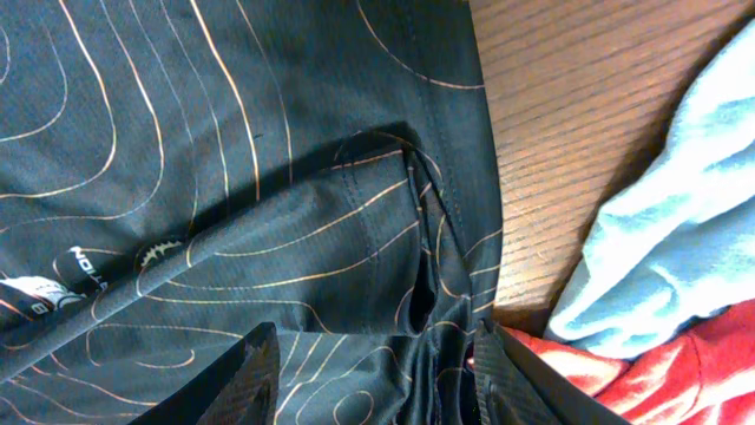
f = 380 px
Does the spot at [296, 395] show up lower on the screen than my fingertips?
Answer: Yep.
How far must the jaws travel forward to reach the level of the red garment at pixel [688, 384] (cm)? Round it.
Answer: Approx. 3 centimetres.
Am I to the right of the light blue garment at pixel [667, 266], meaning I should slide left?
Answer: nope
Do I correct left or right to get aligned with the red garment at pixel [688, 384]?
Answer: The red garment at pixel [688, 384]? right.
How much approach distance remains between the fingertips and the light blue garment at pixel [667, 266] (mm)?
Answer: 45 millimetres ahead.
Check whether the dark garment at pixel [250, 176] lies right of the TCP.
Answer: nope
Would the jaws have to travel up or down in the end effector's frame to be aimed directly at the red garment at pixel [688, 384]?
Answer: For pointing at the red garment at pixel [688, 384], the required vertical shift in gripper coordinates is down.
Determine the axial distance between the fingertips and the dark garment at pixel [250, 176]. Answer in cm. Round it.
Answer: I'd say 5 centimetres.
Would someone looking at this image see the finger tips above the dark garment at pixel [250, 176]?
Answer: Nope.
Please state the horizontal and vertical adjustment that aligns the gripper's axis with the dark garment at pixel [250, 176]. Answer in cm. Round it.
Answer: Move the gripper 4 centimetres to the left and 3 centimetres up.
